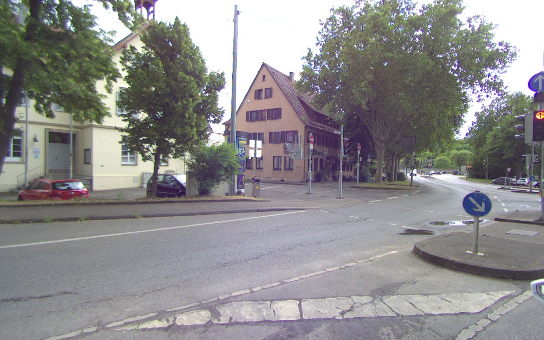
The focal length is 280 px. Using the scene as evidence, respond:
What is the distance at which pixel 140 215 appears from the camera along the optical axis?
8.07 meters

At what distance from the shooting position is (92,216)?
24.9ft

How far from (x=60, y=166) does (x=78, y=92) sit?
1264 centimetres

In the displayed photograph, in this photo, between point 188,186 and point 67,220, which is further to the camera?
point 188,186

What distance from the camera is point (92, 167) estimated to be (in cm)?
2038

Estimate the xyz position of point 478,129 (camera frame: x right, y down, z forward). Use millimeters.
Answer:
(58201, -11591, 79477)

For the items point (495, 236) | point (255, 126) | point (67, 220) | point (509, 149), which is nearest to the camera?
point (495, 236)

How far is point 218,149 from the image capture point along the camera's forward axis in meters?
12.0

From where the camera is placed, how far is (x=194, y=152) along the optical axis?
12.1 metres

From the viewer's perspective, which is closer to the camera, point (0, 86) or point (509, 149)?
point (0, 86)

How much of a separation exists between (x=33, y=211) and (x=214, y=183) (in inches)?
292

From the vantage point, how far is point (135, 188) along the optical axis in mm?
20991

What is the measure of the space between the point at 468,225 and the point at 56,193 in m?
15.5

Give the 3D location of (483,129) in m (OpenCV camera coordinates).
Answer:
(54.78, -10.71, 72.88)

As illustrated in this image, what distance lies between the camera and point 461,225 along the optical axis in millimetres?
8208

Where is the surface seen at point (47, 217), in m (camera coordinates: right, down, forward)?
(-5.81, 1.11, 7.15)

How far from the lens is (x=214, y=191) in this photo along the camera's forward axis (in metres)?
14.1

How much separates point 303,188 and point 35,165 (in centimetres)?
1960

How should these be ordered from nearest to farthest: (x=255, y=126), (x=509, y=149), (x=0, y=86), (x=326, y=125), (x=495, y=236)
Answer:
(x=495, y=236)
(x=0, y=86)
(x=255, y=126)
(x=326, y=125)
(x=509, y=149)

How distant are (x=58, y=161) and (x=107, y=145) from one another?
4.30 m

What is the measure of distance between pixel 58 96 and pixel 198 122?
660 cm

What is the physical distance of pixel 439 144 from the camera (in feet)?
168

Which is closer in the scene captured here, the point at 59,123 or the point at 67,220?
the point at 67,220
